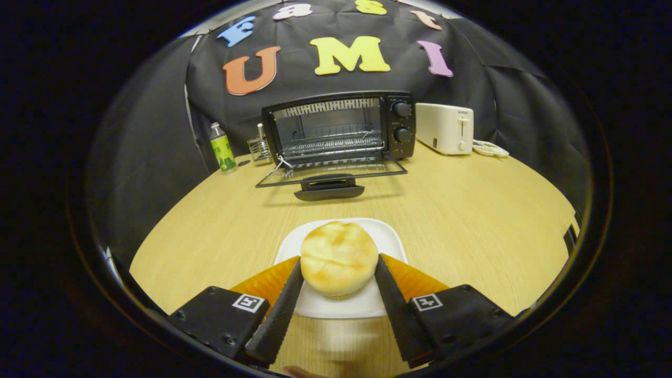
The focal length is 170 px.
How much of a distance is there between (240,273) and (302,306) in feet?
0.312

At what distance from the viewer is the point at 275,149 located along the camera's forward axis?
0.358m

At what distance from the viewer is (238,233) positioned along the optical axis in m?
0.231

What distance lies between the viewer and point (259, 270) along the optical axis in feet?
0.558

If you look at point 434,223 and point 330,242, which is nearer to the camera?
point 330,242

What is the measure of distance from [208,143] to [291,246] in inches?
36.11

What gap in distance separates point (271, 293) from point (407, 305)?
79 millimetres

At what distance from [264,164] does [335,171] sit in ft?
0.918

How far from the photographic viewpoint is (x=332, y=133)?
53.8 centimetres

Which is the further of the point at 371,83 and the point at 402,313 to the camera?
the point at 371,83

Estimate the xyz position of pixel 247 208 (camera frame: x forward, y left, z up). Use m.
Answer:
(0.293, 0.175, -0.027)

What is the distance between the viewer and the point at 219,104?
1.890ft

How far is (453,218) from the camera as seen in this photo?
8.11 inches

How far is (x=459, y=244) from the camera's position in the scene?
165 millimetres

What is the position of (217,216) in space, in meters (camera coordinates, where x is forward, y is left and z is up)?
(0.281, 0.246, -0.046)

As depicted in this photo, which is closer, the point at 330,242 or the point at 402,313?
the point at 402,313

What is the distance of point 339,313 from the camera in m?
0.119

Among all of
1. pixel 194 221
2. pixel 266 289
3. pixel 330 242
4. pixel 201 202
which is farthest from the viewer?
pixel 201 202

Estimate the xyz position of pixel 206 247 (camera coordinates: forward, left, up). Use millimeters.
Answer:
(203, 215, -95)

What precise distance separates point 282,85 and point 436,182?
748 mm

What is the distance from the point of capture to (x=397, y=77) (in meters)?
0.563

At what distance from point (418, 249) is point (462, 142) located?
0.392 meters

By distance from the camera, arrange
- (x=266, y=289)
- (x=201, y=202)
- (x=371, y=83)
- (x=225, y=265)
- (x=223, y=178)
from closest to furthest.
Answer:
1. (x=266, y=289)
2. (x=225, y=265)
3. (x=201, y=202)
4. (x=223, y=178)
5. (x=371, y=83)
